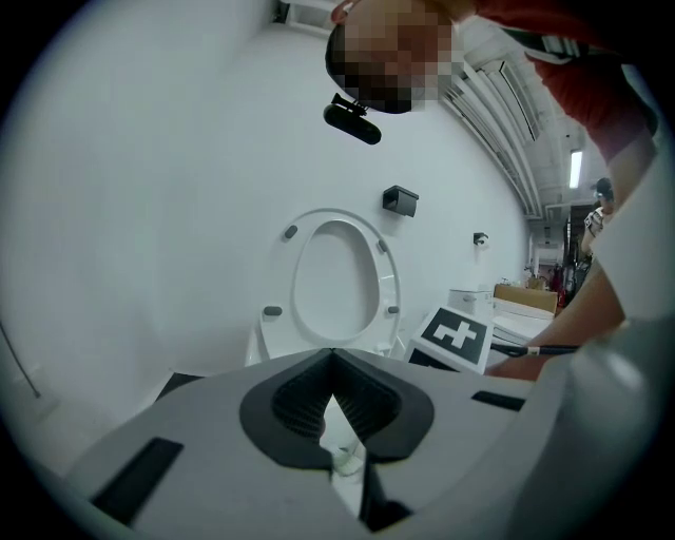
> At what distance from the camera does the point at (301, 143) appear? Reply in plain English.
Along the camera's viewing axis, the point at (301, 143) is 24.5 in out.
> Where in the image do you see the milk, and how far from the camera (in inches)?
I don't see the milk anywhere in the frame.
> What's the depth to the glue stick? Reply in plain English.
There isn't a glue stick in this view.
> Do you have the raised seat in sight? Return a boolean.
true
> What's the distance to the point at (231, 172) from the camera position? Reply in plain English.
The point at (231, 172) lies at roughly 20.9 in from the camera.
